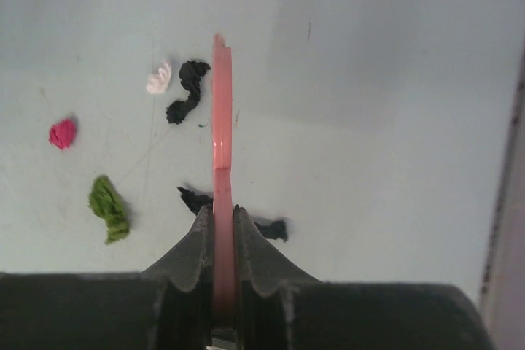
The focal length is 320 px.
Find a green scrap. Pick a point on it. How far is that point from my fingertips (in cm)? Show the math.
Where the fingertips would meet: at (225, 210), depth ~ 14.9 cm
Green scrap: at (104, 198), depth ~ 41.9 cm
Forward = object depth - fingertip depth = 41.9 - 14.9 = 27.0 cm
Right of the fingertips ~ -16.4 cm
Down from the fingertips ~ 1.5 cm
Total distance = sqrt(forward**2 + right**2 + down**2) = sqrt(27.0**2 + (-16.4)**2 + 1.5**2) = 31.6 cm
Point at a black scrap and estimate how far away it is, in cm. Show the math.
Pixel: (192, 71)
Edges: (176, 123), (197, 61)
Apparent size = sqrt((197 - 176)**2 + (123 - 61)**2) = 65 px
Physical size ~ 8.5 cm
Depth = focal length * physical size / apparent size = 320 * 8.5 / 65 = 41.8 cm
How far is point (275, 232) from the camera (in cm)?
39.0
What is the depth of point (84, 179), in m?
0.435
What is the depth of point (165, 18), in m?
0.421
